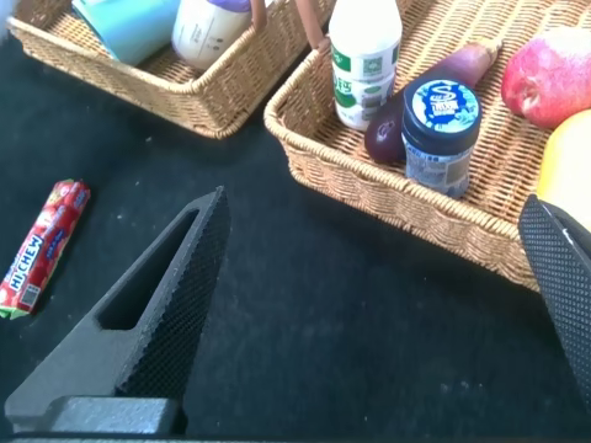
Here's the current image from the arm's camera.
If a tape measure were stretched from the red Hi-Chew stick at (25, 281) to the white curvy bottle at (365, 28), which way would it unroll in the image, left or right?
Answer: right
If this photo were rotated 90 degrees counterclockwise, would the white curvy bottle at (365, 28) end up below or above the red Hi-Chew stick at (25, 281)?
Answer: above
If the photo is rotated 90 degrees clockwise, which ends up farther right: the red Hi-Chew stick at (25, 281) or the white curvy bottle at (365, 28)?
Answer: the white curvy bottle
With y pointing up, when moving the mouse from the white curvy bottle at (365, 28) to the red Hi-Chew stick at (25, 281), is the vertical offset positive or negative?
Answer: negative
